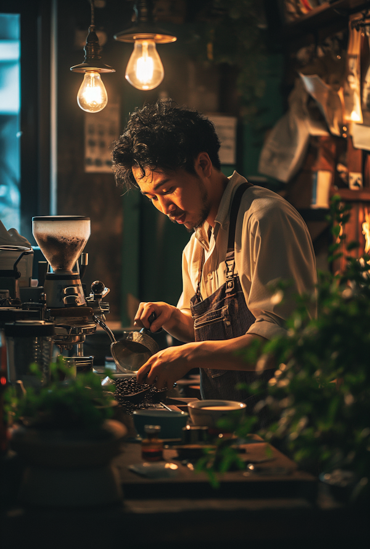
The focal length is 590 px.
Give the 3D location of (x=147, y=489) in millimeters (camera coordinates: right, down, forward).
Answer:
(-62, 350, 964)

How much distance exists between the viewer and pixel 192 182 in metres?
2.11

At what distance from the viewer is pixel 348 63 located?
3293 mm

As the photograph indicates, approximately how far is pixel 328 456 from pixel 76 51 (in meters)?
3.34

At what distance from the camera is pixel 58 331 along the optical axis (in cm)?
186

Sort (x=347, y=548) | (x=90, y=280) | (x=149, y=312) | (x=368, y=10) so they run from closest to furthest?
(x=347, y=548), (x=149, y=312), (x=368, y=10), (x=90, y=280)

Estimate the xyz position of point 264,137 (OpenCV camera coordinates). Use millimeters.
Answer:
(520, -892, 3857)

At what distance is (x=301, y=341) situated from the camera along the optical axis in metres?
0.84

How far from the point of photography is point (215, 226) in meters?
2.14

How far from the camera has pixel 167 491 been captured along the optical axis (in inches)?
38.0

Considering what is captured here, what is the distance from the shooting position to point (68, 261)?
216cm

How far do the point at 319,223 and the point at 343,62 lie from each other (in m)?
0.99

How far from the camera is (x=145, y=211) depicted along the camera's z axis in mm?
3754

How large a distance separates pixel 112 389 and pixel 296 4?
3.33m

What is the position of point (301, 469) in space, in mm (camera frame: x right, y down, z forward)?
(225, 376, 1144)

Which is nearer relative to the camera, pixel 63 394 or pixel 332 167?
pixel 63 394

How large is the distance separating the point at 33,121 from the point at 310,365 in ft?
11.3

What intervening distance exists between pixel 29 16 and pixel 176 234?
1713mm

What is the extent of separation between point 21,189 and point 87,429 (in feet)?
10.6

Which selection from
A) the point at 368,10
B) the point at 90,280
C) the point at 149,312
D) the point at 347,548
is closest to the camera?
the point at 347,548

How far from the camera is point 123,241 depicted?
12.3 ft

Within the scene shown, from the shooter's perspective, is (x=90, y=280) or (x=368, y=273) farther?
(x=90, y=280)

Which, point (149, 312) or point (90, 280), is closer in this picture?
point (149, 312)
